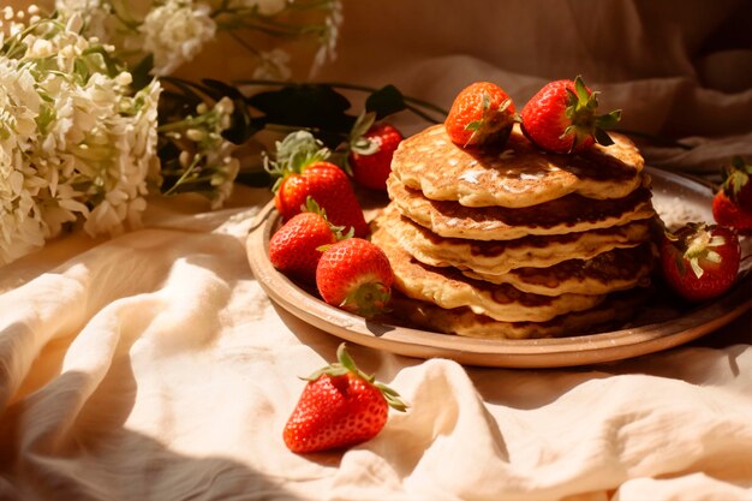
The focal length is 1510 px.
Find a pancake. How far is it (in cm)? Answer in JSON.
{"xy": [509, 248], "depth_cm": 61.2}
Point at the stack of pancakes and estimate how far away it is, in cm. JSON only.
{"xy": [517, 236], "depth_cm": 60.8}
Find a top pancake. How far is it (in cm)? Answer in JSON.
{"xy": [514, 170], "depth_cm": 62.4}
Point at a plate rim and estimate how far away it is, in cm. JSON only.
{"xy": [491, 347], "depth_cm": 59.4}
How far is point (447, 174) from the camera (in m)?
0.631
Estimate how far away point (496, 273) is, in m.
0.612
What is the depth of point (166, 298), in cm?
67.1
